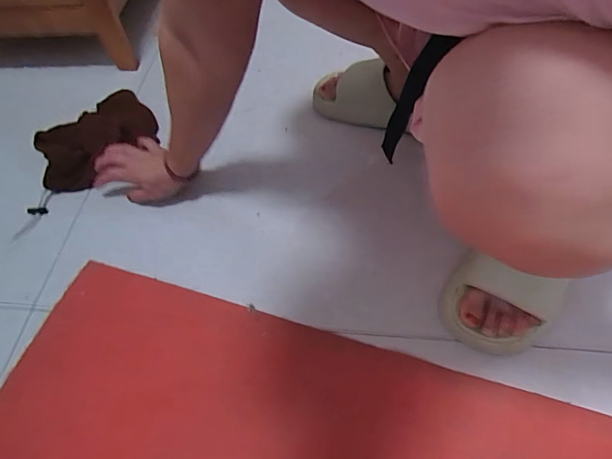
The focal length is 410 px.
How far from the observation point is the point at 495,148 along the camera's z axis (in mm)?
176

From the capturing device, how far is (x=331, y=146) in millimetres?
660

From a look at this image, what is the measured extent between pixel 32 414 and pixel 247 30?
467 mm

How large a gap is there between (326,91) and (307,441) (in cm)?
50.8

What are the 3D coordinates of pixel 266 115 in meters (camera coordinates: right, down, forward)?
(-0.065, -0.187, 0.681)

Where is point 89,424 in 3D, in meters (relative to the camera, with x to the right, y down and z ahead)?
(-0.239, 0.216, 0.457)

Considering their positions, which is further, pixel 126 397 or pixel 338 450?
pixel 126 397

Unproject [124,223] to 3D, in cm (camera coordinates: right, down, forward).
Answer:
(-26.4, -0.9, 60.3)

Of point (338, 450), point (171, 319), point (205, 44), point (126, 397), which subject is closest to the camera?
point (205, 44)

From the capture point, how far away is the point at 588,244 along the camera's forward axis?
182 millimetres

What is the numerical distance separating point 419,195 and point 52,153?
0.561 meters

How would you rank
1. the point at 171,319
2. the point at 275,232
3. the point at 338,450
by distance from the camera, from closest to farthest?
the point at 338,450, the point at 171,319, the point at 275,232

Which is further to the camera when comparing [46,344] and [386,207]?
[386,207]

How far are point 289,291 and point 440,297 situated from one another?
0.189 metres

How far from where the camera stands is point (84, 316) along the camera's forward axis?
0.514m

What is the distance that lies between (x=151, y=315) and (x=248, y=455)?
20.5cm

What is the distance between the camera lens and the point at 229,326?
51.2 cm

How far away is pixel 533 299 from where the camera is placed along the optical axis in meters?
0.450

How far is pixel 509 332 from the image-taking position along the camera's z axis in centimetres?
45.3

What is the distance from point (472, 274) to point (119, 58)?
653 millimetres

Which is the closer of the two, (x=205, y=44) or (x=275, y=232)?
(x=205, y=44)

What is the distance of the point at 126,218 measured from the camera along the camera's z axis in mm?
611

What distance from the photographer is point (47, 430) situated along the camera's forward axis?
1.489 feet
